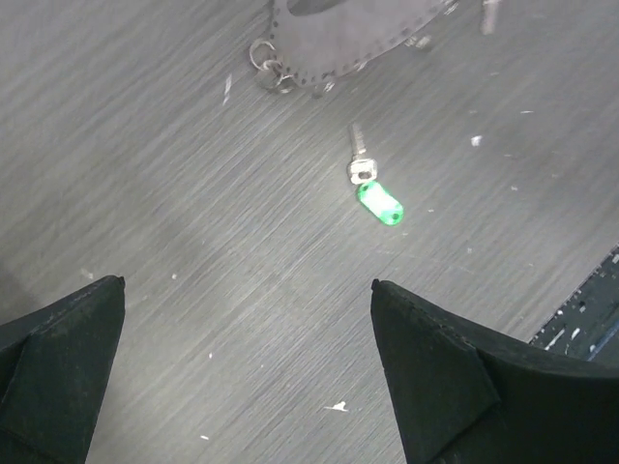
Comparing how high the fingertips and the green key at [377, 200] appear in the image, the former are lower.
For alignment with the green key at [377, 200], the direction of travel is right.
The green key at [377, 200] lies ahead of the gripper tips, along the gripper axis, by 18 centimeters.
